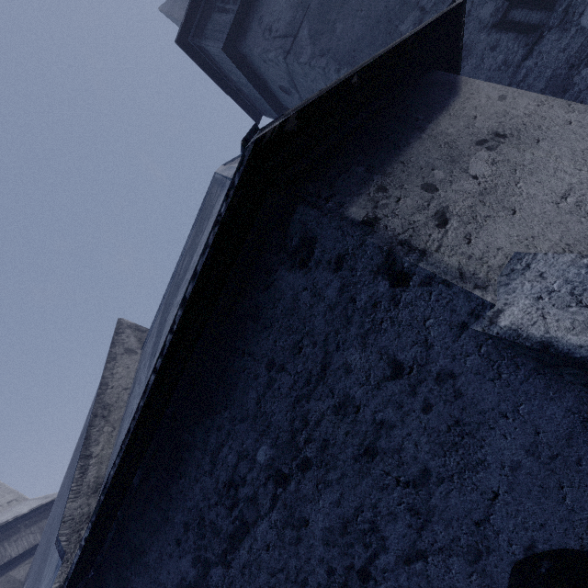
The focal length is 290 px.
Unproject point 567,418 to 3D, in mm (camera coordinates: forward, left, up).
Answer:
(1924, -1789, -815)

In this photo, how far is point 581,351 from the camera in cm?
159

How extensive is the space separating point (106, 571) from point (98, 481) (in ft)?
5.32

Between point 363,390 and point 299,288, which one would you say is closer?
point 363,390

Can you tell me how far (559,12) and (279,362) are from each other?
7.92 m

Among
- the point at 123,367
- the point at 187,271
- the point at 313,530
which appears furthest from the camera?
the point at 123,367

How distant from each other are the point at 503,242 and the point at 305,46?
7.95m

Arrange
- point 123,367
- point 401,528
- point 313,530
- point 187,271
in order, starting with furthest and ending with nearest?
point 123,367, point 187,271, point 313,530, point 401,528

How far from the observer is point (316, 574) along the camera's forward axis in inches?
107

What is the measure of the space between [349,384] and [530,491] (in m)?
1.38

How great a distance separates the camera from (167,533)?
3590 mm

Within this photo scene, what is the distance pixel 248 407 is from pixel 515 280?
260 cm

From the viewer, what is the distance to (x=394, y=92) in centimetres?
378

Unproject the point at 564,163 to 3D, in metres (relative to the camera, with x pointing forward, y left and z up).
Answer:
(2.90, -2.67, 1.28)

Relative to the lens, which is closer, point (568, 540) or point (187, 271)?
point (568, 540)

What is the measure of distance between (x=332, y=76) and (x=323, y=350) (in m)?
7.66

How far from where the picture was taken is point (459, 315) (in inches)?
86.6

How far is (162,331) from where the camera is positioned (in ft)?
18.5

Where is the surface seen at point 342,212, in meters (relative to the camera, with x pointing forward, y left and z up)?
(2.70, -0.44, 0.75)

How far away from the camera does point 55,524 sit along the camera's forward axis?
784cm

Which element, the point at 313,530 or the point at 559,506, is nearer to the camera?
the point at 559,506

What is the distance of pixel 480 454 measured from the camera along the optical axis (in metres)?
2.14

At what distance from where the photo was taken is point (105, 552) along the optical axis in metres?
4.15
